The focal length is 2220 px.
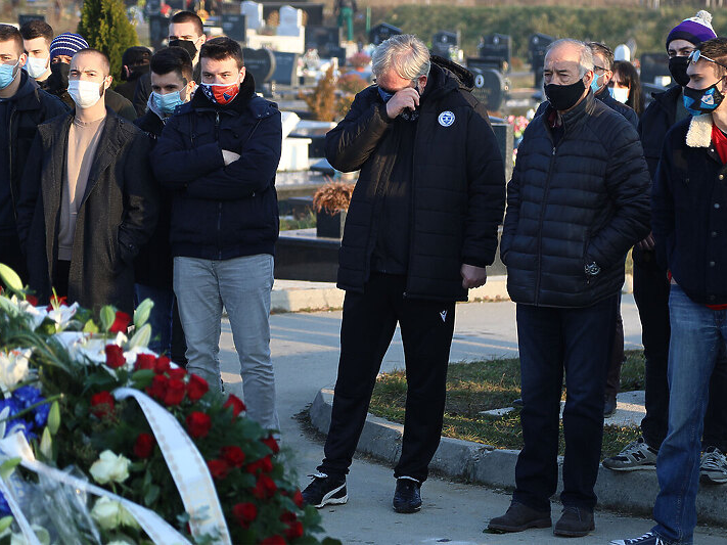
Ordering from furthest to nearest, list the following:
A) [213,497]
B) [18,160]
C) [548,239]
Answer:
1. [18,160]
2. [548,239]
3. [213,497]

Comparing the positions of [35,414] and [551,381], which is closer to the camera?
[35,414]

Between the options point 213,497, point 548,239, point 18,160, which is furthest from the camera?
point 18,160

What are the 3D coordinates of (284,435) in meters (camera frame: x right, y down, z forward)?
(-0.45, 0.92, 12.55)

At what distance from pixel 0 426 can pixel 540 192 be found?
4.28 metres

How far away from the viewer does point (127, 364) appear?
567cm

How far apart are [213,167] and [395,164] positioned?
85cm

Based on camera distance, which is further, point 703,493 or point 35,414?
point 703,493

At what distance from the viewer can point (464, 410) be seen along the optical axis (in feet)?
41.4

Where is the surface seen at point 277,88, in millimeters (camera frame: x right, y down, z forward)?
(-2334, -5002, 60303)

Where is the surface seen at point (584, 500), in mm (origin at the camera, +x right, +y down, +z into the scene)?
(921, 951, 9262)

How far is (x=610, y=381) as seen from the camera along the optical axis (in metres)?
12.6

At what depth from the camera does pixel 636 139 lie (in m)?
9.22

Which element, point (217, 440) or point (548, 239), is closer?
point (217, 440)

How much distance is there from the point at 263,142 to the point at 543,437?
78.3 inches

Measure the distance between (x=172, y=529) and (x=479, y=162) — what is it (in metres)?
5.00

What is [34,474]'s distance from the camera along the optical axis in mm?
5293

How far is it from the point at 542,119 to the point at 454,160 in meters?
0.48

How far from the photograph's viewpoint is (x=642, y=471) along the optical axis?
996cm

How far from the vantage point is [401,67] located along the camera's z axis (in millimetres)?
9634

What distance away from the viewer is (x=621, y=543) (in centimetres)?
870

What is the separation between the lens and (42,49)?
14842 millimetres

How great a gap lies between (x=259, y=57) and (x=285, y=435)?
38.2m
